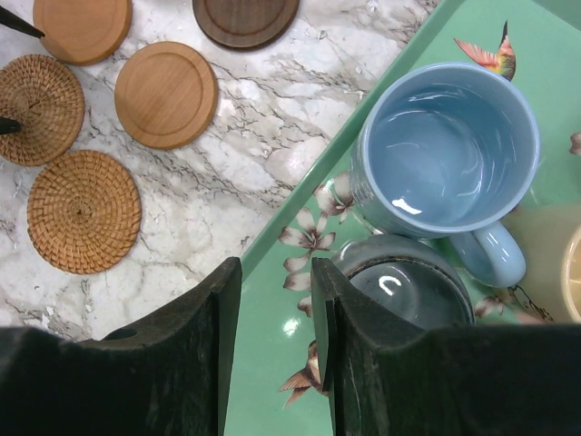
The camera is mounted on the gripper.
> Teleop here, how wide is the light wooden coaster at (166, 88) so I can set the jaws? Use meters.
0.088
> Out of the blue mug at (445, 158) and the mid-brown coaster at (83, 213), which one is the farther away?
mid-brown coaster
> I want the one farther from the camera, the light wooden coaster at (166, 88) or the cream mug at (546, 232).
light wooden coaster
